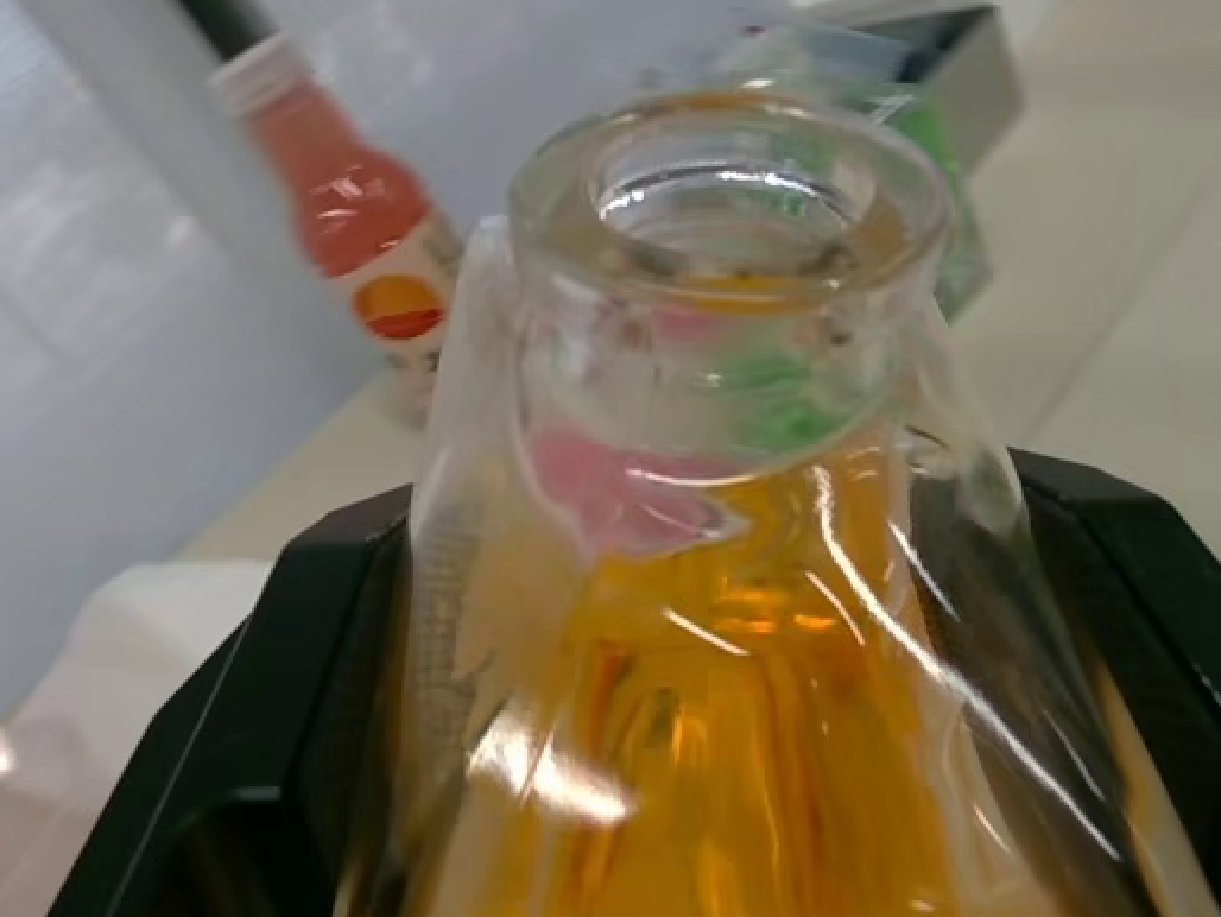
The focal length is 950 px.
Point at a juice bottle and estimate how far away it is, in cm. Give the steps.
Pixel: (371, 229)
Edges: (304, 252), (415, 174)
Span in pixels = √((415 - 304)² + (252 - 174)²) = 136 px
Physical span ≈ 6.0 cm
Depth = focal length · physical span / span in pixels = 950 · 6.0 / 136 = 41.9 cm
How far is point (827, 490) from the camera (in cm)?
7.5
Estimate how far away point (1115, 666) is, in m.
0.07
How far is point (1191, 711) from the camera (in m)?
0.06
